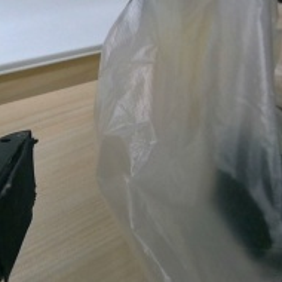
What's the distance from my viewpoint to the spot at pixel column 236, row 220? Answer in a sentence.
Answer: It's 0.081 m away.
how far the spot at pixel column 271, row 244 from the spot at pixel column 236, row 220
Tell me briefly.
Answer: 0.008 m or so.
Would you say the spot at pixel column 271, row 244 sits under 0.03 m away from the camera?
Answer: no
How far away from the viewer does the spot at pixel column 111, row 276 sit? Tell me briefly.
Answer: Around 0.160 m.
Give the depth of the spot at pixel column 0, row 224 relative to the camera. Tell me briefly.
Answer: 0.070 m or so.
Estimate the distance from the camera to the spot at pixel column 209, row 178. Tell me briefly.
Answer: Close to 0.085 m.
